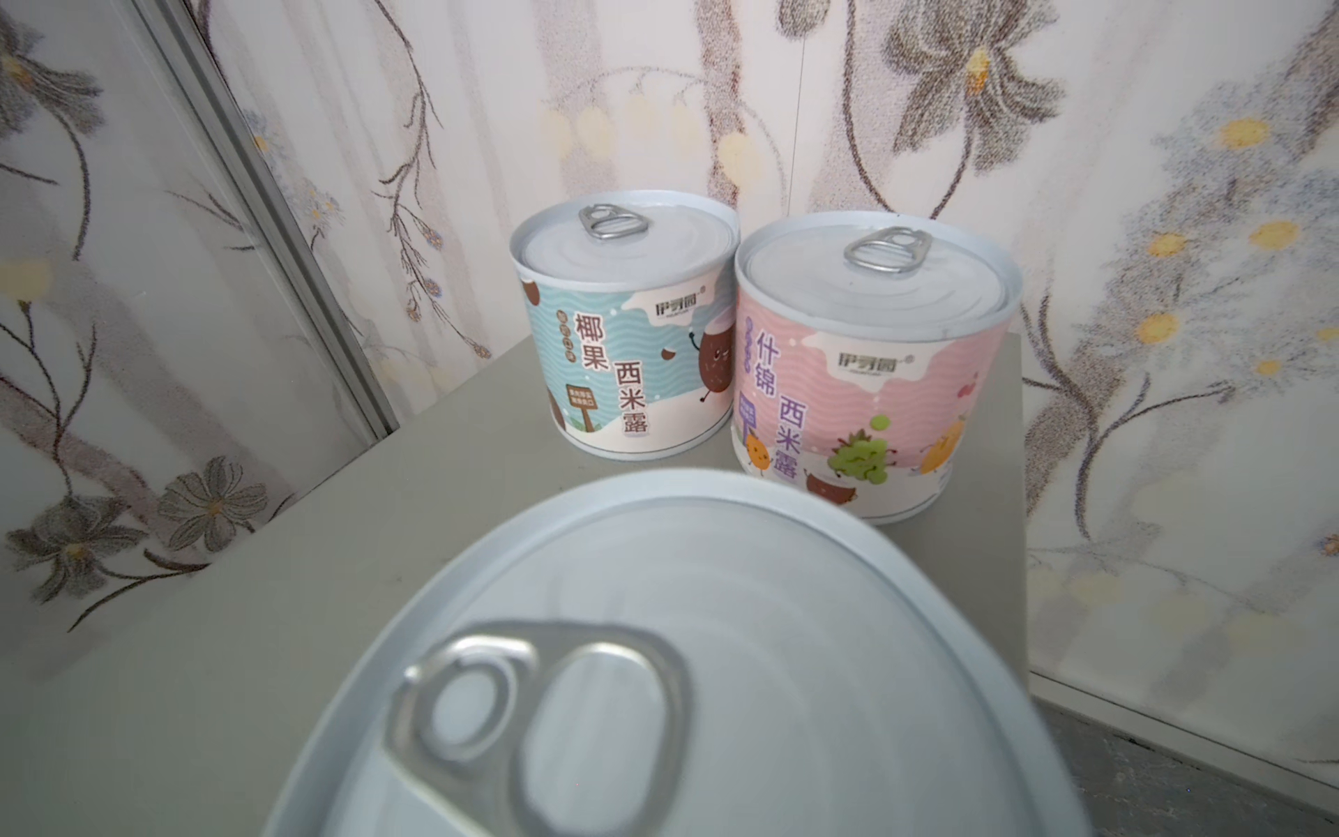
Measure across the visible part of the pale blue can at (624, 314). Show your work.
Actual size: about 9.5 cm
Endpoints: (624, 191), (624, 460)
Size in the image = 460 - 191 = 269 px
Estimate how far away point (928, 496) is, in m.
0.14
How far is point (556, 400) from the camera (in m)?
0.17
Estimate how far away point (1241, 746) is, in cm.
40.5
